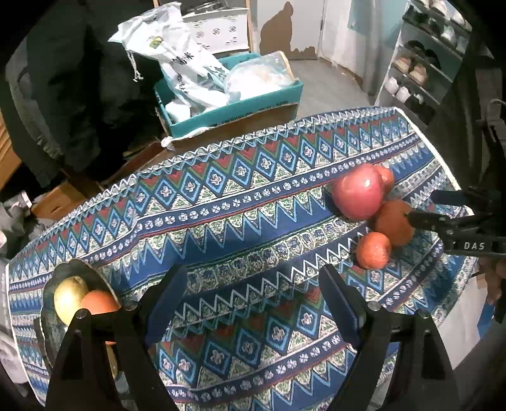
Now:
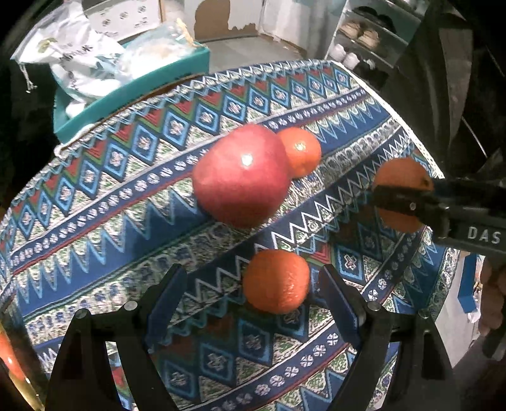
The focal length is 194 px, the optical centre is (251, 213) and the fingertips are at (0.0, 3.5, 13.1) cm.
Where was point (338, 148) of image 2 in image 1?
[400, 179]
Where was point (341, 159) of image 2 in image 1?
[401, 187]
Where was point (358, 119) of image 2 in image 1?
[413, 159]
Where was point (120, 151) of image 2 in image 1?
[268, 159]
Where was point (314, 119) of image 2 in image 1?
[386, 157]
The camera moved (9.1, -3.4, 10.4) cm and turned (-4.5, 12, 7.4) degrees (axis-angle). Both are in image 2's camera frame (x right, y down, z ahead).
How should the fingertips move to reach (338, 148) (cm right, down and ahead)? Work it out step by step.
Same point in image 1: (400, 179)
Lens distortion: too large to triangulate
Estimated depth ≈ 21.0 cm
Right of the camera ≈ 10.6 cm
Down from the camera ≈ -7.9 cm
Offset = (right, down, depth) - fingertips = (10.6, -7.9, 21.0) - (0.0, 3.5, 13.1) = (10.6, -11.4, 7.9) cm
Would the fingertips close on that exact spot? no
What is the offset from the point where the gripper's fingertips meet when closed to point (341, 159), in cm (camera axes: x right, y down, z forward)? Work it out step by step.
Same point in image 1: (401, 187)
Lens distortion: too large to triangulate
Estimated depth ≈ 20.5 cm
Right of the camera ≈ 10.5 cm
Down from the camera ≈ -6.3 cm
Offset = (right, down, depth) - fingertips = (10.5, -6.3, 20.5) - (0.0, 3.5, 13.1) = (10.5, -9.8, 7.4) cm
Would the fingertips close on that exact spot? no
